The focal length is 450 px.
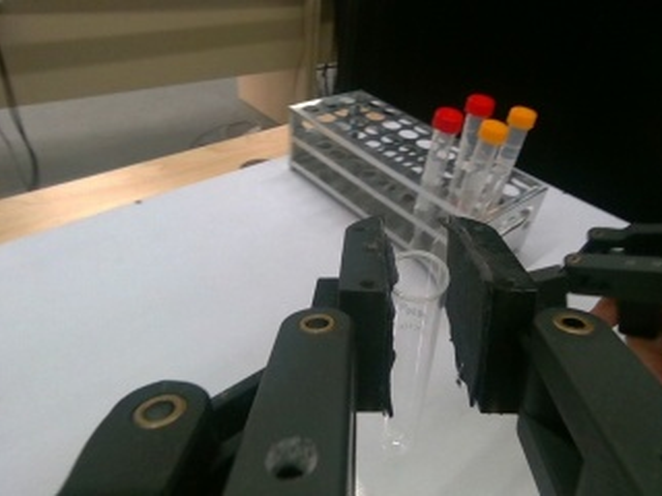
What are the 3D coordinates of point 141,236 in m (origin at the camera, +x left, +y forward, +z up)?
(0.160, 0.398, 0.010)

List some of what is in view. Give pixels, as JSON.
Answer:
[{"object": "uncapped clear test tube", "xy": [412, 346]}]

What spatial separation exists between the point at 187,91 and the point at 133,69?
956 millimetres

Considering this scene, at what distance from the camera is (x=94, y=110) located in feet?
6.935

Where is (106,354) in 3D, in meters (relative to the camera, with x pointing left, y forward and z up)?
(0.145, 0.303, -0.069)

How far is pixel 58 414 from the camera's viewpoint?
0.271 m

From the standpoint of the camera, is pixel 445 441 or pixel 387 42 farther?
pixel 387 42

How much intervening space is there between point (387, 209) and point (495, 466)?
229mm

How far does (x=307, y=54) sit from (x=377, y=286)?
1828 mm

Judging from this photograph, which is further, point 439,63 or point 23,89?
point 23,89

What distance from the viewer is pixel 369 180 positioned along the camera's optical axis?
1.363ft

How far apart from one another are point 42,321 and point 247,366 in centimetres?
14.4

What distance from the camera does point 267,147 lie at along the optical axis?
579 millimetres

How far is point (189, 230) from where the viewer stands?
410 mm

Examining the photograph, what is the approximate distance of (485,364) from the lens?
7.9cm

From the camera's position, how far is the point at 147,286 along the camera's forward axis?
353 mm

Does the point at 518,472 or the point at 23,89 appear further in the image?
the point at 23,89

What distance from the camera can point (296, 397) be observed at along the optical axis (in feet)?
0.183
